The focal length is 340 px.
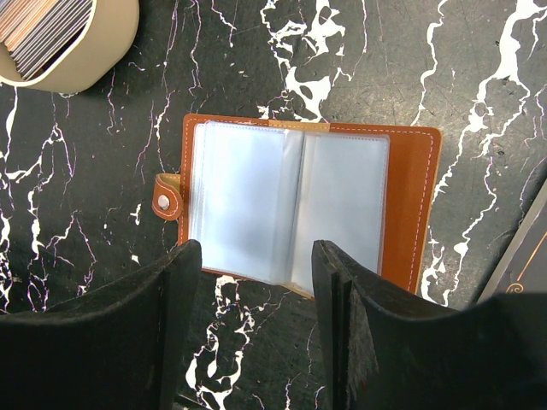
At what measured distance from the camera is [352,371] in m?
0.084

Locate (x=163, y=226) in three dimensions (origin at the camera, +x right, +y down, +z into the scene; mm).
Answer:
(-79, 13, 240)

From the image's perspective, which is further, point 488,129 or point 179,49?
point 179,49

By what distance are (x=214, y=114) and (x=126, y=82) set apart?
2.76 inches

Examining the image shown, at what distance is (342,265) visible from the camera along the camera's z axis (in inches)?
4.27

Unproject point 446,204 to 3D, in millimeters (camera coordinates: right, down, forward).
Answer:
(97, -2, 188)

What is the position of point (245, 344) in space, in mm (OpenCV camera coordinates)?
(-20, 97, 237)

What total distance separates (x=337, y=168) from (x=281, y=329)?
119mm

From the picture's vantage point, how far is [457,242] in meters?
0.189

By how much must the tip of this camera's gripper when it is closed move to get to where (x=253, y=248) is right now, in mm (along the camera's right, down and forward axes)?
(-5, 8, 59)

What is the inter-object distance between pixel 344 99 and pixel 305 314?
137 mm

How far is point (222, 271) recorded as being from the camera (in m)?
0.218

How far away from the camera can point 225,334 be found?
0.788 ft

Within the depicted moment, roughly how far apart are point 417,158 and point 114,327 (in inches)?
5.52

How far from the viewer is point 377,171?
0.152m

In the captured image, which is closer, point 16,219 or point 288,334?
point 288,334

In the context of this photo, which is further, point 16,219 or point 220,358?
point 16,219

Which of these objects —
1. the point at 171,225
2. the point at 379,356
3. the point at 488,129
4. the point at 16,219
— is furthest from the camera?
the point at 16,219

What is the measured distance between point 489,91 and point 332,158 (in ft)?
0.291

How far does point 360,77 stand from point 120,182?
17.9 centimetres

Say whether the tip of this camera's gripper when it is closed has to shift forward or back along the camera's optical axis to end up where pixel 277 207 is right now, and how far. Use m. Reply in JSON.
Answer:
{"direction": "forward", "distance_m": 0.050}

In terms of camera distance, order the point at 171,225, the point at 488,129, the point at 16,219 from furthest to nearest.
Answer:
1. the point at 16,219
2. the point at 171,225
3. the point at 488,129

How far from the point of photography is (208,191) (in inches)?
8.42

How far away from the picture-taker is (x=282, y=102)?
20.3cm

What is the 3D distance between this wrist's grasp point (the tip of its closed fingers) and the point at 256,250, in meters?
0.059

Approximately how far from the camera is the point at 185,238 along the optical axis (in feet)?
0.750

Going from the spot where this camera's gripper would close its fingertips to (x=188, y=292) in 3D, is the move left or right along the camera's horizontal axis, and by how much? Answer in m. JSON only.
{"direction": "left", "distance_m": 0.023}
